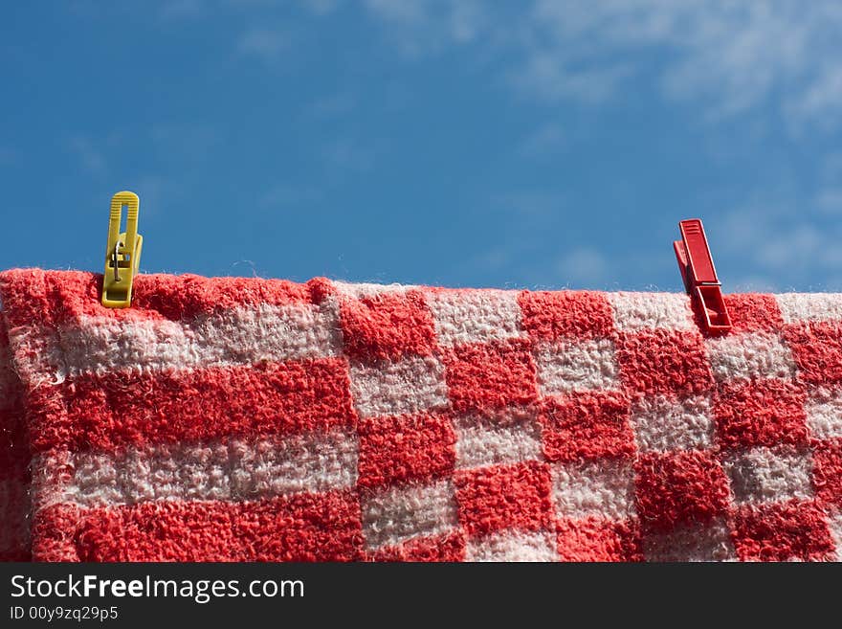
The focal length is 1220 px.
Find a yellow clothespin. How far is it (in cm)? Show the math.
Position in the image: (121, 252)
Edge pixels: (116, 307), (127, 191)
Span in pixels = √((127 - 116)² + (307 - 191)²) = 117 px
Real span ≈ 6.8 cm
Distance = focal length · real span / span in pixels = 1220 · 6.8 / 117 = 70.9 cm
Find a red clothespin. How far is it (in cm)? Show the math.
Position in the image: (701, 277)
Edge pixels: (683, 220), (719, 333)
Span in pixels = √((719 - 683)² + (333 - 220)²) = 119 px
Real span ≈ 7.6 cm
Distance = focal length · real span / span in pixels = 1220 · 7.6 / 119 = 77.9 cm
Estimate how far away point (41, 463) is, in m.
0.683
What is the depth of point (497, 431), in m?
0.734
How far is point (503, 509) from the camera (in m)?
0.718
